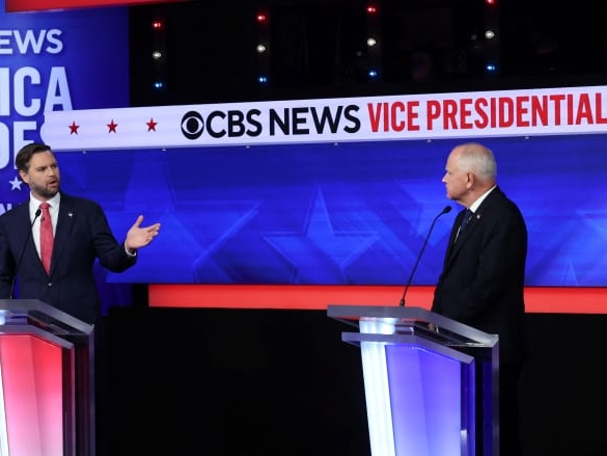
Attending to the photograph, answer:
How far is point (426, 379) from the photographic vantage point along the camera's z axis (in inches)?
242

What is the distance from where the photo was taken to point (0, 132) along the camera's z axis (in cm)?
1179

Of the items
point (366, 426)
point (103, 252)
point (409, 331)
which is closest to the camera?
point (409, 331)

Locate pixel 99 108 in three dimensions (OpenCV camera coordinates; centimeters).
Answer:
(-107, -63, 1137)

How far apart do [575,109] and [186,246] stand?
2.21 meters

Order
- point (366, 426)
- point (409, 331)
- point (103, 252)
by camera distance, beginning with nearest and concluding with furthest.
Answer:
point (409, 331), point (103, 252), point (366, 426)

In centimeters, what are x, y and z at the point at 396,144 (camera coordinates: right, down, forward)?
(44, -39, 1025)

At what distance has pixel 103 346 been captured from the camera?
406 inches

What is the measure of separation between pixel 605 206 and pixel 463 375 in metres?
3.65

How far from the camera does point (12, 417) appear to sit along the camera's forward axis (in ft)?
23.1

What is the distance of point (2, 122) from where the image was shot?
11.8 metres

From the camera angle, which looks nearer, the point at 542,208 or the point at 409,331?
the point at 409,331

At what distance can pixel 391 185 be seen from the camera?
1026 centimetres

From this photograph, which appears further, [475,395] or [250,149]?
[250,149]

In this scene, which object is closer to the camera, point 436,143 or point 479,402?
point 479,402

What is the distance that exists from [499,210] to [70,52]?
16.6 ft

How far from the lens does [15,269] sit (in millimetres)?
8751

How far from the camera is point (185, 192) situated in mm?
10762

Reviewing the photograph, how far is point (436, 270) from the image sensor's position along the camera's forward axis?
9957mm

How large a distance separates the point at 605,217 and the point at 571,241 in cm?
20

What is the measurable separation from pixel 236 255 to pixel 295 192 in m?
0.44

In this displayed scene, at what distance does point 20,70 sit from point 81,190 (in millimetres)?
1223

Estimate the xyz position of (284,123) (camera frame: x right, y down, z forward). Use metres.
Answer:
(-0.09, -0.51, 10.46)
